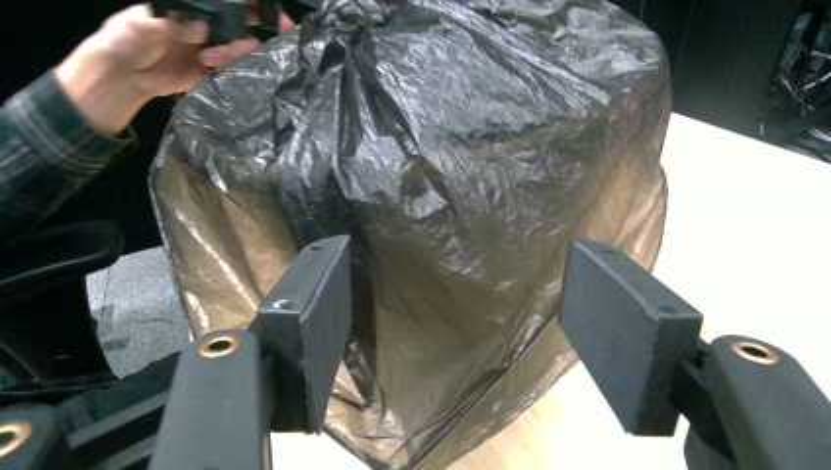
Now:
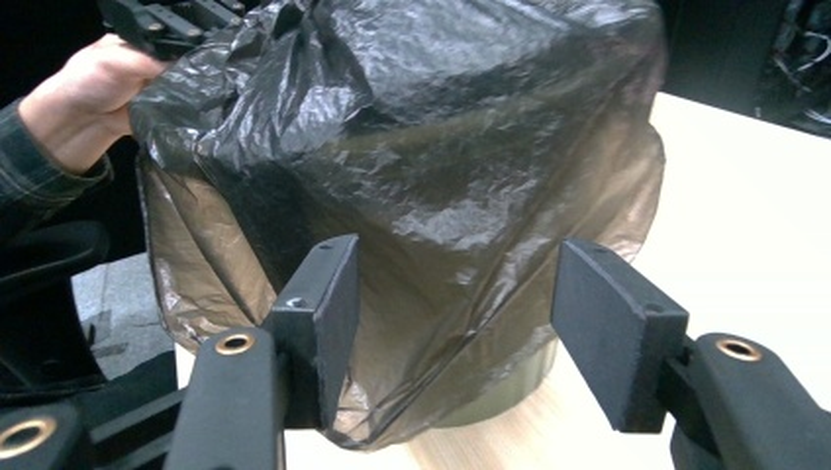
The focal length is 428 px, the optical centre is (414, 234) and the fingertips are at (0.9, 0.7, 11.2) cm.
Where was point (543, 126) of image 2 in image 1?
[570, 176]
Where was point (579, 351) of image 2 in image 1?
[589, 353]
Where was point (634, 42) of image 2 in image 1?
[646, 94]
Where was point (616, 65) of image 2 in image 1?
[630, 117]
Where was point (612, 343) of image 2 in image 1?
[624, 345]
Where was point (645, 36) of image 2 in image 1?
[655, 88]
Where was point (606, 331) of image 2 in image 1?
[618, 333]
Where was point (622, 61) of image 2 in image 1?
[635, 113]
